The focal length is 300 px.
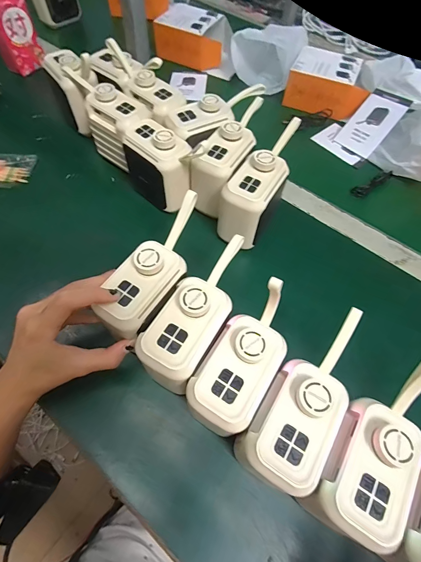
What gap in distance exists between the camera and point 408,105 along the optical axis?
18.49 inches

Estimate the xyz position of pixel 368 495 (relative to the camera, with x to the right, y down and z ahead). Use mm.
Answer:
(103, 139, 196)

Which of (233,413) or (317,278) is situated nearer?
(233,413)

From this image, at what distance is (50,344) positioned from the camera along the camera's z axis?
246 millimetres

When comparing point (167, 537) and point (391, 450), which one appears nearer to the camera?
point (391, 450)

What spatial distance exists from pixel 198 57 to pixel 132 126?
0.349 meters

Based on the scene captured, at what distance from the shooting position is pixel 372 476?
20.1 cm

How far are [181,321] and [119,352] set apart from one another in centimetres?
6.7

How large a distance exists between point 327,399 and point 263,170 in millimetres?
244

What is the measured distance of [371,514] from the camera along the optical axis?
192 mm

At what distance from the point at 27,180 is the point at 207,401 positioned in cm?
42.1

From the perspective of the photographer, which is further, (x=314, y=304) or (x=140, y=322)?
(x=314, y=304)

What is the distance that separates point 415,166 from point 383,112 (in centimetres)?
11.2

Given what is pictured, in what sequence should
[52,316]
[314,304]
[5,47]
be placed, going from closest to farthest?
[52,316]
[314,304]
[5,47]

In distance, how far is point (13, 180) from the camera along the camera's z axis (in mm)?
437

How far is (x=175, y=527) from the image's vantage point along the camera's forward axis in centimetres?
40.3

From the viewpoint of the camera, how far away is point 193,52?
598 millimetres

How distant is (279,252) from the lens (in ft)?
1.353

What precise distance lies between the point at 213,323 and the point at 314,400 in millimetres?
94

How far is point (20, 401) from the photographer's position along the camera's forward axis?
258 millimetres

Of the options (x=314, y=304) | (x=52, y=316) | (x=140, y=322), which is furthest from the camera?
(x=314, y=304)

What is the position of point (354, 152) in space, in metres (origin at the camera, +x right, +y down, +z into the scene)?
(0.244, -0.217, 0.510)

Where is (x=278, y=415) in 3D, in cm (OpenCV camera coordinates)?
(4.9, 9.7, 21.6)
